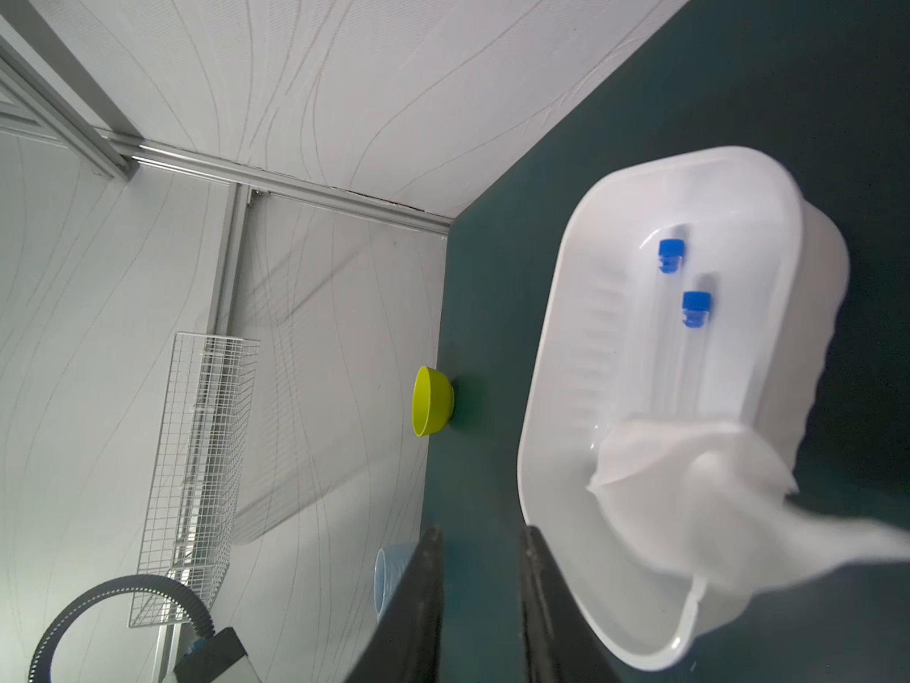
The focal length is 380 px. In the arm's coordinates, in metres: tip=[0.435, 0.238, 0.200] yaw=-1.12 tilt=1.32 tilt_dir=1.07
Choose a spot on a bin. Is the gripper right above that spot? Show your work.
Bin: pixel (553, 332)
Spot straight below the gripper: (879, 546)
Gap right in the image: about -0.120 m
Gap up in the image: about 0.134 m
Image right, in the arm's axes = (cos(yaw), sin(yaw)) = (cos(-1.12), sin(-1.12)) = (0.436, -0.900)
Image up, in the arm's axes = (-sin(yaw), cos(yaw)) = (0.900, 0.436)
Move = gap right * image right + gap up * image up = -0.120 * (0.436, -0.900) + 0.134 * (0.900, 0.436) = (0.068, 0.166) m
New position = tip + move = (0.435, 0.238) + (0.068, 0.166) = (0.503, 0.404) m
Distance to move = sqrt(0.068^2 + 0.166^2) = 0.179 m
Lined up (within 0.02 m)? 0.179 >= 0.02, so no
